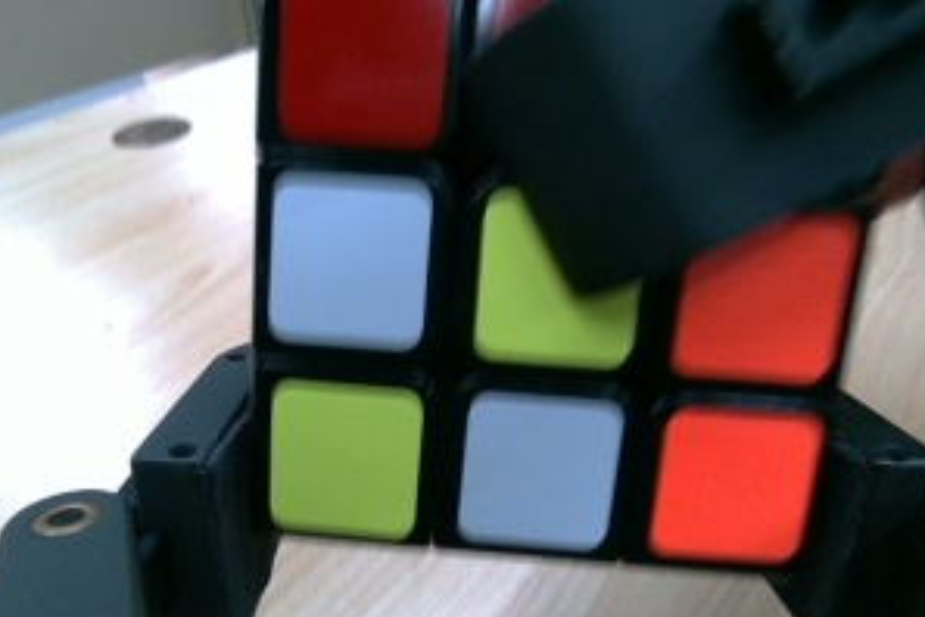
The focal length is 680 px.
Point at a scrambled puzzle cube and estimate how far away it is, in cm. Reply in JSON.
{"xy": [496, 412], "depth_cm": 7.0}
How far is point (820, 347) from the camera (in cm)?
6.8
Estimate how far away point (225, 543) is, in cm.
7.4
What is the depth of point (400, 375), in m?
0.072
